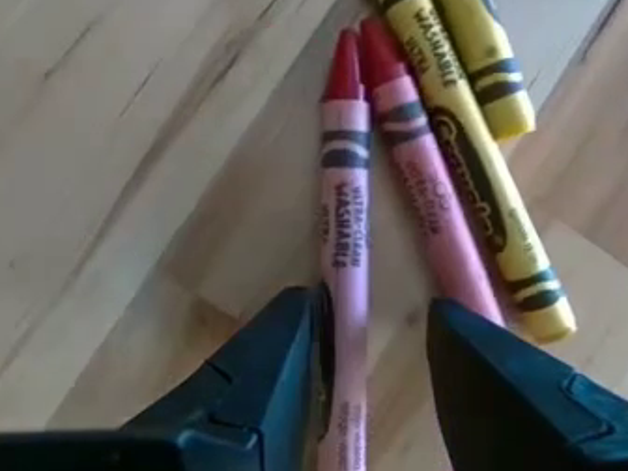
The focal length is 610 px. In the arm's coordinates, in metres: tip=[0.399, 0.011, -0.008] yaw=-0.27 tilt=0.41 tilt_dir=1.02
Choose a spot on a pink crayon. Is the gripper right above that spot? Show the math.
Pink crayon: pixel (453, 253)
Going straight down, the gripper lands at: (382, 319)
Offset right in the image ~ 0.011 m
Offset up in the image ~ 0.011 m
Image right, in the arm's axes = (cos(yaw), sin(yaw)) = (cos(-0.27), sin(-0.27)) = (0.964, -0.267)
Image up, in the arm's axes = (-sin(yaw), cos(yaw)) = (0.267, 0.964)
Move = offset right * image right + offset up * image up = 0.011 * (0.964, -0.267) + 0.011 * (0.267, 0.964) = (0.014, 0.008) m
New position = tip + move = (0.399, 0.011) + (0.014, 0.008) = (0.413, 0.019) m
Distance to move = sqrt(0.014**2 + 0.008**2) = 0.016 m
Lined up (within 0.02 m)? 0.016 < 0.02, so yes
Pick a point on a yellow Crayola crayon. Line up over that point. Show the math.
Yellow Crayola crayon: pixel (470, 148)
Going straight down, the gripper lands at: (382, 319)
Offset right in the image ~ 0.015 m
Offset up in the image ~ 0.030 m
Image right, in the arm's axes = (cos(yaw), sin(yaw)) = (cos(-0.27), sin(-0.27)) = (0.964, -0.267)
Image up, in the arm's axes = (-sin(yaw), cos(yaw)) = (0.267, 0.964)
Move = offset right * image right + offset up * image up = 0.015 * (0.964, -0.267) + 0.030 * (0.267, 0.964) = (0.022, 0.025) m
New position = tip + move = (0.399, 0.011) + (0.022, 0.025) = (0.421, 0.036) m
Distance to move = sqrt(0.022**2 + 0.025**2) = 0.033 m
Lined up before the move (within 0.02 m)? 0.033 >= 0.02, so no
